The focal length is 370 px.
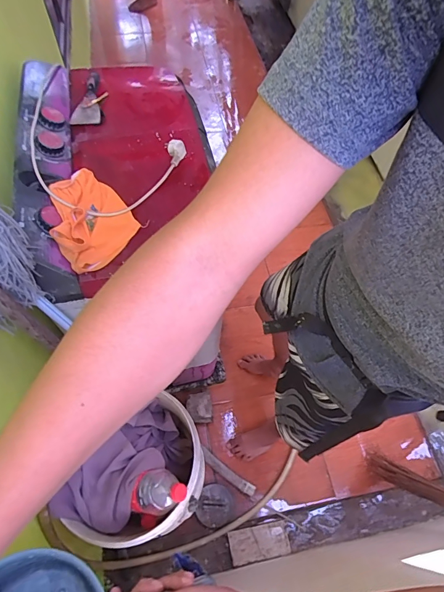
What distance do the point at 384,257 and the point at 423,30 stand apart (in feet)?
0.550

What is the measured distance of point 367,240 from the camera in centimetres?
32.5

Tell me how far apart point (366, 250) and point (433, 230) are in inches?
3.11

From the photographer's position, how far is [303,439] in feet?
2.489

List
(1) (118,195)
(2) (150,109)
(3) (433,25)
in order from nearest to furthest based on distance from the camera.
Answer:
(3) (433,25), (1) (118,195), (2) (150,109)

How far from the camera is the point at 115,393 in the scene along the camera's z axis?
0.226 meters

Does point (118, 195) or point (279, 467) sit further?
point (279, 467)

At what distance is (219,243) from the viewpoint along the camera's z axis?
0.231 meters

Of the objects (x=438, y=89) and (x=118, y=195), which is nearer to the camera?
(x=438, y=89)

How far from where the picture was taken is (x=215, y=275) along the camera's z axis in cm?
24.3

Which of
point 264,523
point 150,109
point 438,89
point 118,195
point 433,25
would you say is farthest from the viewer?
point 264,523

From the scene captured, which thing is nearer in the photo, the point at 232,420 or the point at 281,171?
the point at 281,171

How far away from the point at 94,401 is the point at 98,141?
32.72 inches

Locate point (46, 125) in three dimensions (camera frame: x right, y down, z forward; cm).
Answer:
(-41.3, -40.2, 86.8)

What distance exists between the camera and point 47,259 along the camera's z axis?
2.231ft

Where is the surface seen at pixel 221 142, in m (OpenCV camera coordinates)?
(-0.002, -0.982, 2.360)

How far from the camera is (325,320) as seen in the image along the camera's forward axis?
1.717 feet

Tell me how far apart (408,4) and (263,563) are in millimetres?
1438

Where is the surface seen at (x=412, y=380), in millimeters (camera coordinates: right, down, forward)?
(205, 90, 395)

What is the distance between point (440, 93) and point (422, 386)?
29.0 centimetres

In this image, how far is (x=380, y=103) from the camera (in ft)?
0.663

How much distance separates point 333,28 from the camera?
0.190 m

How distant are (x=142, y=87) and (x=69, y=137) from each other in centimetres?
26.9
